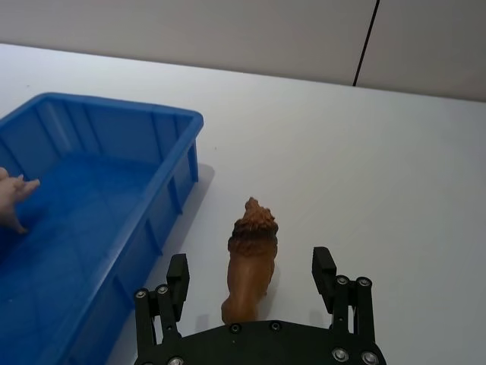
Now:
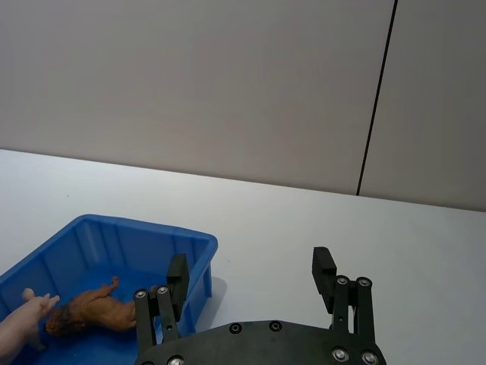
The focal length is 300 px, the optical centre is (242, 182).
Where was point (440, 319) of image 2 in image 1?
[432, 200]
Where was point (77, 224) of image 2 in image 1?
[38, 103]
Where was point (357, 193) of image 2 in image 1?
[354, 83]
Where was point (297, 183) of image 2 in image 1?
[289, 73]
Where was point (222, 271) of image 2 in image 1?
[210, 158]
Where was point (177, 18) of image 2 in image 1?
out of view
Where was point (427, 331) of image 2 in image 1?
[419, 210]
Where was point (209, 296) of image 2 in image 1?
[196, 180]
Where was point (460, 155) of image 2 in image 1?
[476, 34]
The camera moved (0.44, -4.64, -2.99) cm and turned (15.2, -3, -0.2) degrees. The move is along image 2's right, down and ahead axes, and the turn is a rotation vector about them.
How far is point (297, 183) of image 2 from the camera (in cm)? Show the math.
Same point in image 1: (289, 73)
Lens distortion: small
Corrected for the turn = (289, 73) rotated by (-15.2, 3, 0.2) degrees = (302, 157)
Parallax in y = 157 - 183 = -26 px
Pixels from centre = 157 - 182 = -25 px
Depth = (focal length * move down - pixels from centre * move ahead) / parallax = (300 * (-4.64) - (-25) * (-2.99)) / (-26) = (-1392 - 74.75) / (-26) = -1466.75 / (-26) = 56.4 cm
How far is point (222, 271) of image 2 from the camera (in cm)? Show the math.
Same point in image 1: (210, 158)
Lens distortion: small
Corrected for the turn = (210, 158) rotated by (-15.2, 3, 0.2) degrees = (226, 238)
Parallax in y = 238 - 271 = -33 px
Pixels from centre = 238 - 182 = 56 px
Depth = (focal length * move down - pixels from centre * move ahead) / parallax = (300 * (-4.64) - 56 * (-2.99)) / (-33) = (-1392 - (-167.44)) / (-33) = -1224.56 / (-33) = 37.1 cm
